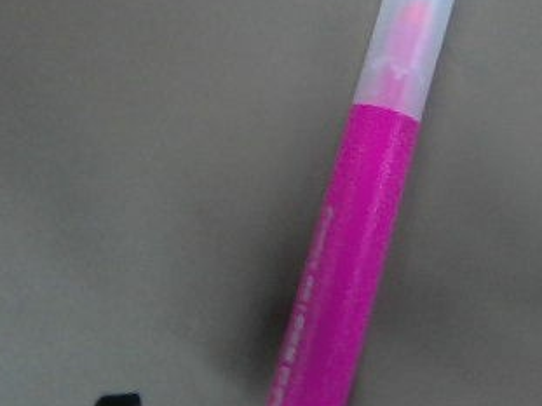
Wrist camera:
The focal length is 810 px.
1. What's the distance to the point at (65,396) from the camera position in cm? Just the number.
17.9
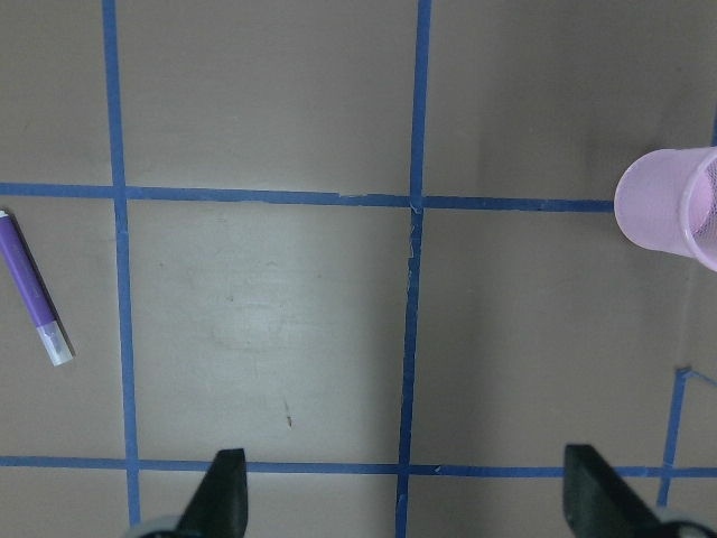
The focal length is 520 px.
2. What's the distance to the point at (152,181) from the camera position in cm? Just the number.
41.9
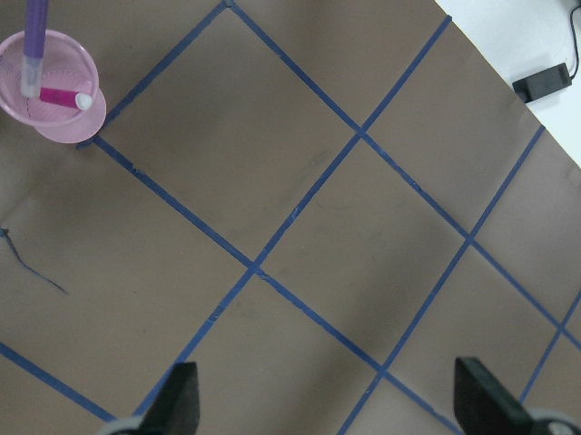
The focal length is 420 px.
3. What's the distance to the point at (293,302) from the camera position in cm? Just the number.
55.6
